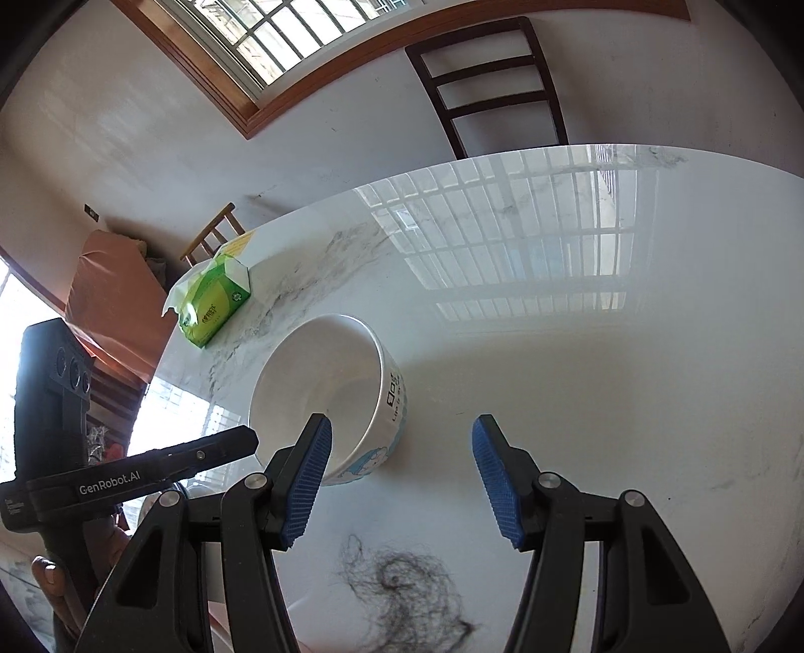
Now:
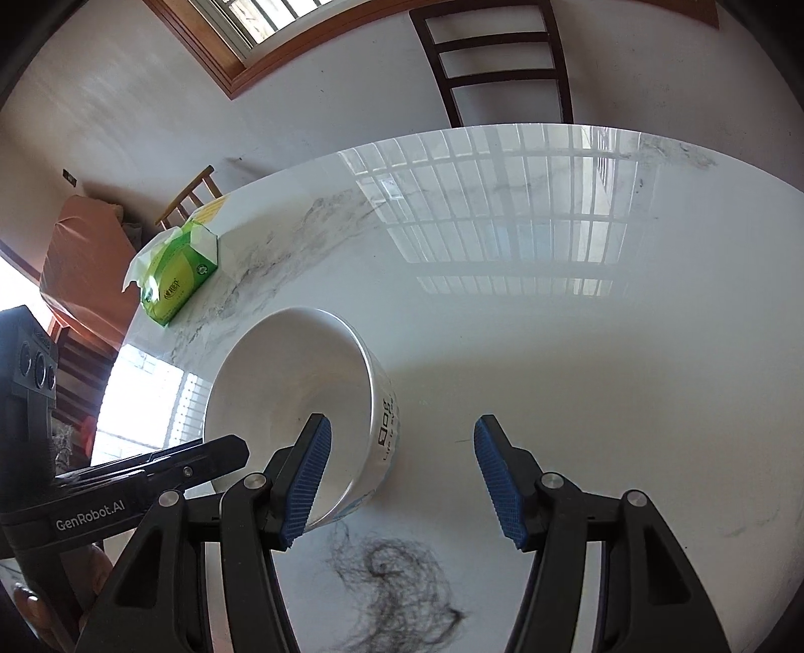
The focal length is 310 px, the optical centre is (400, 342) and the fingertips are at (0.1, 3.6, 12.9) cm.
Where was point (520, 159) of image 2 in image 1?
[525, 181]
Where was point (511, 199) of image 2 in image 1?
[520, 219]
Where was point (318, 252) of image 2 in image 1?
[340, 277]
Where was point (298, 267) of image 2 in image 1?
[324, 290]
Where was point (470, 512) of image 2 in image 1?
[473, 503]
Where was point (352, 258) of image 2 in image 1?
[369, 280]
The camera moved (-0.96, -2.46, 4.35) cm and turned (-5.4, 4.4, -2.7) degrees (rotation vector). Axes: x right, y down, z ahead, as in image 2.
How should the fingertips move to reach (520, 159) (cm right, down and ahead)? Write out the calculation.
In image 1: (525, 181)
Lens distortion: too large to triangulate
Estimated depth ≈ 22.2 cm
Right of the camera ≈ 10.5 cm
Down from the camera ≈ -16.0 cm
Offset = (right, down, depth) - fingertips = (10.5, -16.0, 22.2) - (0.1, 3.6, 12.9) = (10.4, -19.6, 9.3) cm
Between the fingers? no
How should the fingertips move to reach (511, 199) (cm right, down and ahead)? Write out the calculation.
In image 1: (520, 219)
Lens distortion: too large to triangulate
Estimated depth ≈ 20.7 cm
Right of the camera ≈ 8.4 cm
Down from the camera ≈ -10.9 cm
Offset = (right, down, depth) - fingertips = (8.4, -10.9, 20.7) - (0.1, 3.6, 12.9) = (8.3, -14.5, 7.8) cm
Between the fingers? no
